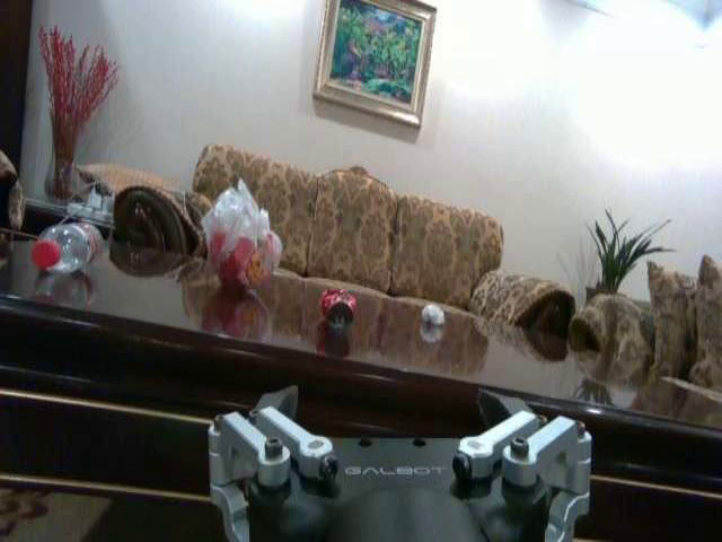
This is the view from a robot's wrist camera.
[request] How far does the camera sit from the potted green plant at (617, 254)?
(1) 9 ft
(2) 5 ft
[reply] 1
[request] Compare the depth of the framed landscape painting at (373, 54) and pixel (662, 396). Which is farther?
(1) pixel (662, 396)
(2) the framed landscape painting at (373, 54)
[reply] 2
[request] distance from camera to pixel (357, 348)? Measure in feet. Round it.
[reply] 2 ft
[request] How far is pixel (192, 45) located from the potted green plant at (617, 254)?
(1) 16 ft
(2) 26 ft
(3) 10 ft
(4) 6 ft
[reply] 3
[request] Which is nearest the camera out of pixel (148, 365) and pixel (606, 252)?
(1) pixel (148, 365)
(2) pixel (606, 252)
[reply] 1
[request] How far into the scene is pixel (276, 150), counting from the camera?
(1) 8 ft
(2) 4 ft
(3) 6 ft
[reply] 1
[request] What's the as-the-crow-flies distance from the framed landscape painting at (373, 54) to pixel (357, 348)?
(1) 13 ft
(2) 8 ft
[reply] 2
